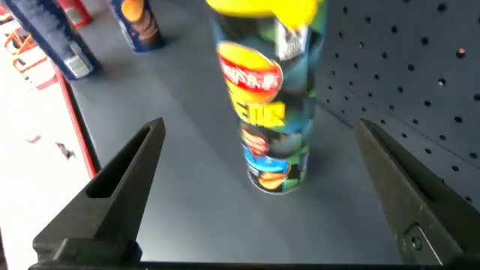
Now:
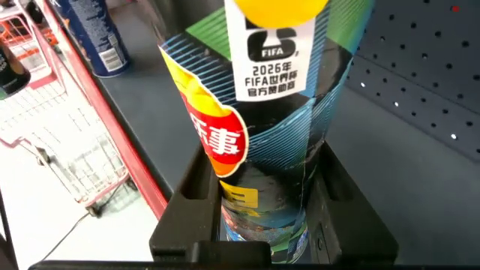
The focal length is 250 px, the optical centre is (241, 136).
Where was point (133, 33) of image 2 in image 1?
[109, 38]
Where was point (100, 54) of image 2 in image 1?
[67, 62]
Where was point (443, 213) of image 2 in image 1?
[344, 205]
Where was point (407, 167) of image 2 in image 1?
[324, 162]
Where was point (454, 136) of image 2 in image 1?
hidden
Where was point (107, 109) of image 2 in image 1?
[72, 111]
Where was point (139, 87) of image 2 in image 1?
[102, 90]
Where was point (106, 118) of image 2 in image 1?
[70, 120]
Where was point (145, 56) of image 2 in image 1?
[113, 61]
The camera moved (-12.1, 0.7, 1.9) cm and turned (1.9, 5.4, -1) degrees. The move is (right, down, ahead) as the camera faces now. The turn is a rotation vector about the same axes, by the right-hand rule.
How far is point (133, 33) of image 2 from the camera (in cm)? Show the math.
In image 1: (109, 38)
Lens distortion: small
Without the rotation = (109, 38) rotated by (-1.9, -5.4, 1) degrees = (81, 40)
Shift in x = 81 - 133 = -52 px
Pixels from centre = 81 - 241 = -160 px
Depth = (focal length * move right - pixels from centre * move ahead) / shift = (250 * (-12.1) - (-160) * 1.9) / (-52) = (-3025 - (-304)) / (-52) = -2721 / (-52) = 52.3 cm
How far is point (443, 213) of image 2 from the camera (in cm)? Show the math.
In image 1: (344, 205)
Lens distortion: small
Without the rotation = (344, 205) rotated by (-1.9, -5.4, 1) degrees = (317, 213)
Shift in x = 317 - 443 = -126 px
Pixels from centre = 317 - 241 = 76 px
Depth = (focal length * move right - pixels from centre * move ahead) / shift = (250 * (-12.1) - 76 * 1.9) / (-126) = (-3025 - 144.4) / (-126) = -3169.4 / (-126) = 25.2 cm
